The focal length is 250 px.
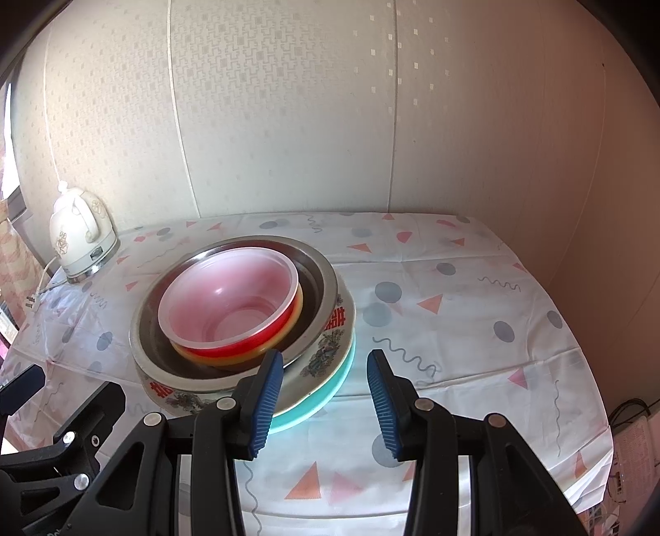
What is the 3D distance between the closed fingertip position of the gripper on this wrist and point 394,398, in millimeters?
56

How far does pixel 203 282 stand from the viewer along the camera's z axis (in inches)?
8.78

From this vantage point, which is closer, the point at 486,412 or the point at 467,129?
the point at 486,412

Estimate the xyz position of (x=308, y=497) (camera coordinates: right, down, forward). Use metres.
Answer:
(-0.012, 0.149, 0.127)

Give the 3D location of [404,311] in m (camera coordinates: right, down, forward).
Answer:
(0.083, 0.031, 0.253)

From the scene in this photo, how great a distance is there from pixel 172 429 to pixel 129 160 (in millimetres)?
517

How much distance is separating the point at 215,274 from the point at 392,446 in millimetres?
215

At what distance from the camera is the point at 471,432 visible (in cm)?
6.2

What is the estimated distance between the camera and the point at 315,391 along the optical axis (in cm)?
14.5

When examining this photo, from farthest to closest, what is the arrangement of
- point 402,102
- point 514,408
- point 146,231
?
point 146,231 → point 402,102 → point 514,408

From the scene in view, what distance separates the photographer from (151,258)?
1.124ft

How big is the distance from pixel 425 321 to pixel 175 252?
0.37 metres

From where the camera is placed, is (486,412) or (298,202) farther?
(298,202)

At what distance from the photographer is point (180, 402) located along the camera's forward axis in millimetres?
124

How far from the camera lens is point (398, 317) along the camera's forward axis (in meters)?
0.25

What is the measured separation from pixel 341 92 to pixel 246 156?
0.20 meters

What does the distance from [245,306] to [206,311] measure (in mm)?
40

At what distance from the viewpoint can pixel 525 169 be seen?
39.9cm

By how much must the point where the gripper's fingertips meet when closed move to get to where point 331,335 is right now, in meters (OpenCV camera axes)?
(0.003, -0.001, 0.038)

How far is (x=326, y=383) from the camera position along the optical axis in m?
0.16

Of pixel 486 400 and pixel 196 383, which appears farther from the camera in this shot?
pixel 486 400

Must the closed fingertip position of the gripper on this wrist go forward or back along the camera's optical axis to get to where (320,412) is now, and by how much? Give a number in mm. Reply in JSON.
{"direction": "forward", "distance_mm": 49}

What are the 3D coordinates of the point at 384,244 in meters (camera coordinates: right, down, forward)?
(0.085, -0.054, 0.349)

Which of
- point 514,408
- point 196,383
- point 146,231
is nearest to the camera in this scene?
point 196,383

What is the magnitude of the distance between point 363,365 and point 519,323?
19.7 cm

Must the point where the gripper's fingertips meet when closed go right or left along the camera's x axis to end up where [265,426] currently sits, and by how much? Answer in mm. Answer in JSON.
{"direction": "left", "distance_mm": 23}

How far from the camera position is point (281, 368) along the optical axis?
0.11 metres
